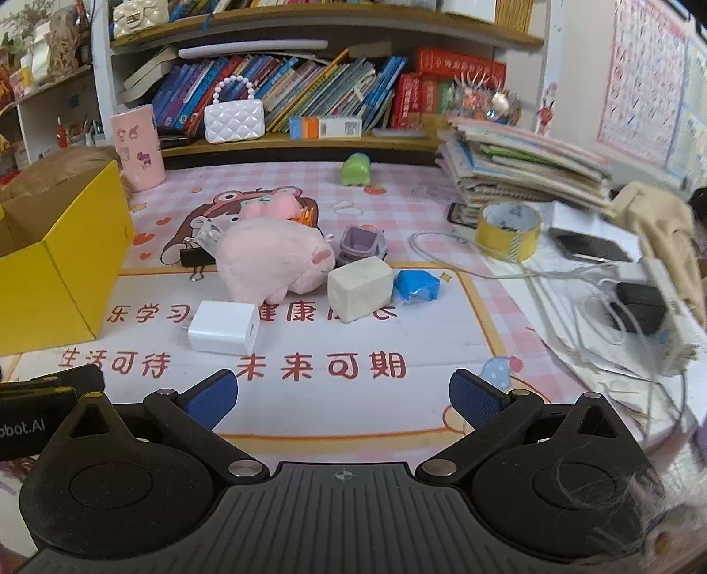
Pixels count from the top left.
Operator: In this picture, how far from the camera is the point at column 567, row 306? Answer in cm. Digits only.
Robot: 29.8
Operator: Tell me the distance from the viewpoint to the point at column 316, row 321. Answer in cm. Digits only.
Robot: 29.1
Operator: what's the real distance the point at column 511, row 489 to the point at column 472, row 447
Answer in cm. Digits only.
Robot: 1.7
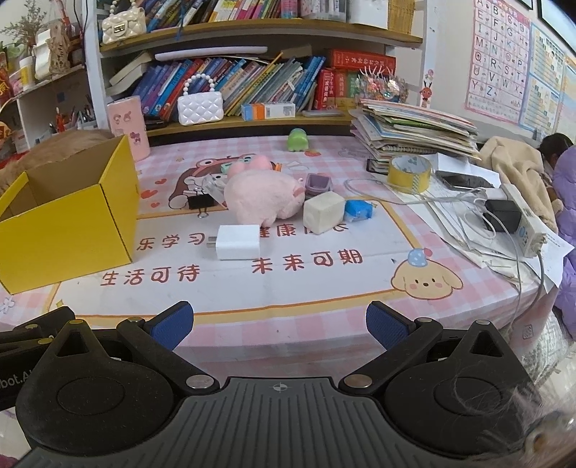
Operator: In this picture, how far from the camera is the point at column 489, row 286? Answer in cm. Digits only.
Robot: 27.2
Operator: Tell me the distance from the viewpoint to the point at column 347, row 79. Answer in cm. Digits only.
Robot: 72.8
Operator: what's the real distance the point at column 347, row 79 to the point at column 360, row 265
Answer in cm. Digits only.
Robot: 69.0
